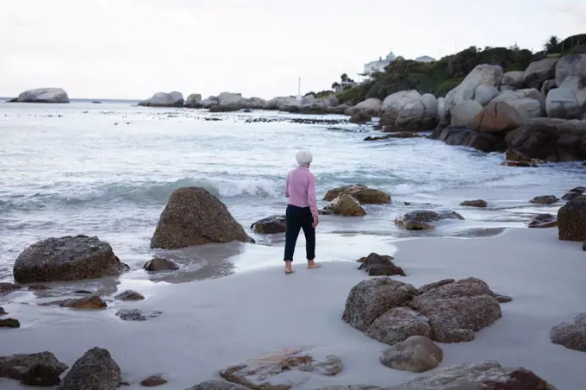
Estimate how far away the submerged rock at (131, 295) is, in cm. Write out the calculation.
Edges: (115, 296), (144, 296)
Physical size ≈ 29.8 cm
Apparent size = 144 - 115 = 29 px
Focal length ≈ 640 px
Depth = focal length · physical size / apparent size = 640 · 29.8 / 29 = 657.7 cm
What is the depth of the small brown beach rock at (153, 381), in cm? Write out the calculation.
Edges: (140, 383), (166, 380)
Physical size ≈ 18.2 cm
Apparent size = √((166 - 140)² + (383 - 380)²) = 26 px
Depth = focal length · physical size / apparent size = 640 · 18.2 / 26 = 448.0 cm
